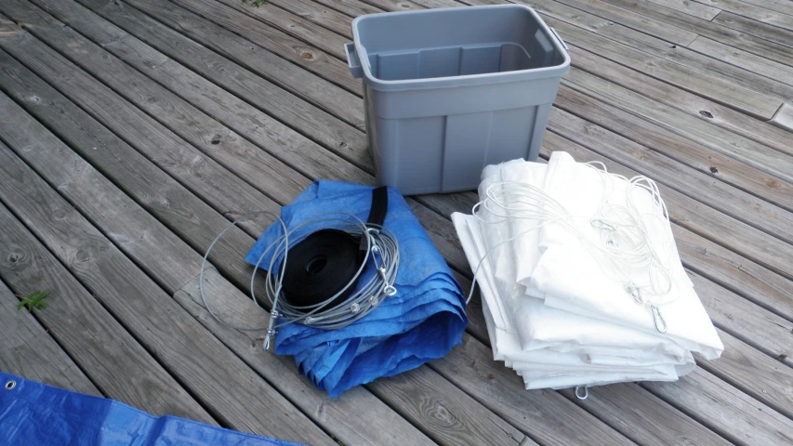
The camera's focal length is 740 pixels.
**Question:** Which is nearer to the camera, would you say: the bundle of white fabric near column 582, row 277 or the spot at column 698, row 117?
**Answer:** the bundle of white fabric near column 582, row 277

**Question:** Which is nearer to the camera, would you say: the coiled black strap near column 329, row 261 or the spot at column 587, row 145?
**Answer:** the coiled black strap near column 329, row 261

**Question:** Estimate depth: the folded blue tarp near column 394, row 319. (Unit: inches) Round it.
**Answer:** 68 inches

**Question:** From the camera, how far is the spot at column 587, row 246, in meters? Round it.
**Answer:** 1.68 meters

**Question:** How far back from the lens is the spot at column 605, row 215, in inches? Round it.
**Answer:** 69 inches

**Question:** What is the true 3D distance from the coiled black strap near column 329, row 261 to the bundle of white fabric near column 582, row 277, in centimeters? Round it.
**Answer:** 60 centimeters

